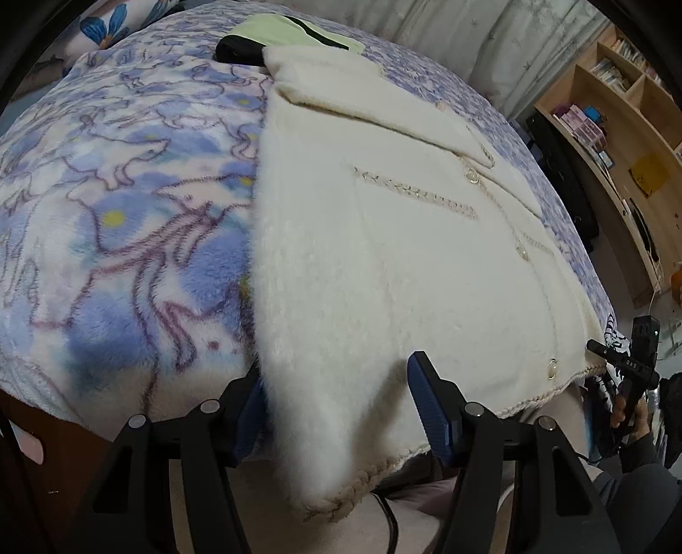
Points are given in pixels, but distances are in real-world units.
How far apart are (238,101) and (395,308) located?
0.265m

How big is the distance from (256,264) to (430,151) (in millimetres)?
295

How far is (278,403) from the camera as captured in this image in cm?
8.8

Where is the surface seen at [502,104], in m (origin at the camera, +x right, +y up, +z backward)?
(0.935, 1.025, -1.088)

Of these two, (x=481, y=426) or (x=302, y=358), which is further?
(x=302, y=358)

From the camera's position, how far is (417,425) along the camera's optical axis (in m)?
0.112

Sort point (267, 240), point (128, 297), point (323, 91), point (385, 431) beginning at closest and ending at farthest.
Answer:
point (128, 297), point (385, 431), point (267, 240), point (323, 91)

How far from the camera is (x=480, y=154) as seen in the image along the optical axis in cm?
39.4

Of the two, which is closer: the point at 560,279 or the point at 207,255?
the point at 207,255

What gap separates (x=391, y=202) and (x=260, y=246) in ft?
0.380

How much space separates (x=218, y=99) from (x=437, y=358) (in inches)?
12.29

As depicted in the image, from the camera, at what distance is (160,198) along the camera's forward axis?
0.116 metres

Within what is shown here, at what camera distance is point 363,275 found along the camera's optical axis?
0.465ft

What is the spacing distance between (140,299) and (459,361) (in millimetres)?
170

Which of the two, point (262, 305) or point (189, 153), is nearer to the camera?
point (262, 305)

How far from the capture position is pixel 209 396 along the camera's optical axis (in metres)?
0.086

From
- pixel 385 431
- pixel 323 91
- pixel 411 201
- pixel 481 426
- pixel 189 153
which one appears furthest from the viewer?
pixel 323 91

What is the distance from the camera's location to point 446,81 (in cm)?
80.9

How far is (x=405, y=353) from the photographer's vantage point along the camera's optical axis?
0.128 metres

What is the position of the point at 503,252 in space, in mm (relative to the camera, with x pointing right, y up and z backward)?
(167, 27, -235)

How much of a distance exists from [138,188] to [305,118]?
0.180m

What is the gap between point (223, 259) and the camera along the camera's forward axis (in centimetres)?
11.4

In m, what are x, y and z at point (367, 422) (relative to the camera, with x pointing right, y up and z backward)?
(0.011, -0.062, -0.102)
